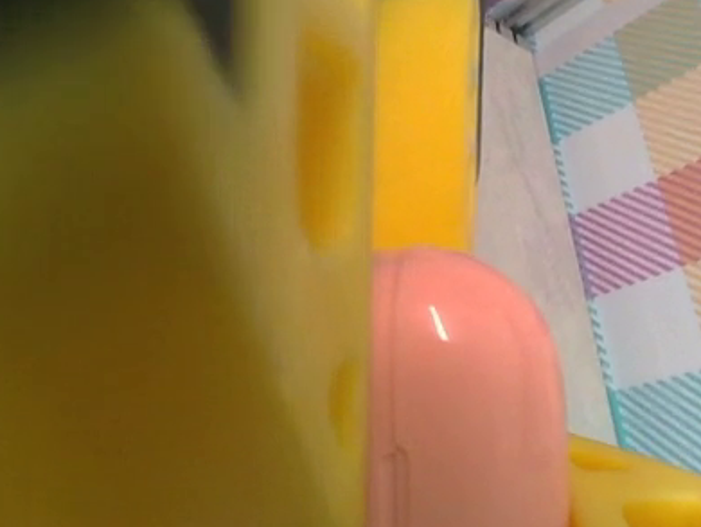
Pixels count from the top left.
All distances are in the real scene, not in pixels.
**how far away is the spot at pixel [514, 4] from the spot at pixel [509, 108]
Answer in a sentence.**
The 3D distance between the spot at pixel [509, 108] and the spot at pixel [514, 4] comes to 18.5 centimeters.

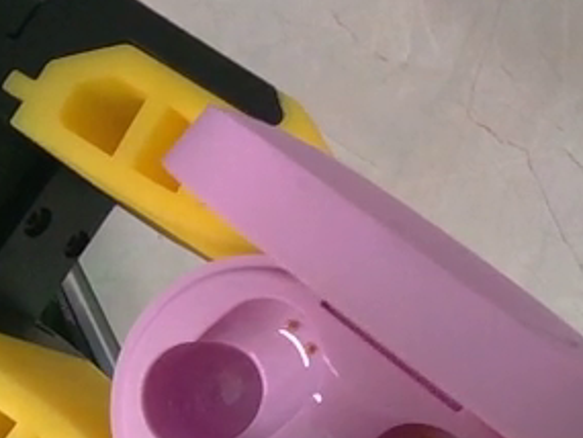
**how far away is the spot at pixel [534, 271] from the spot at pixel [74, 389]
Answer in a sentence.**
The 3D distance between the spot at pixel [74, 389] and the spot at pixel [534, 271] comes to 26.2 centimeters.

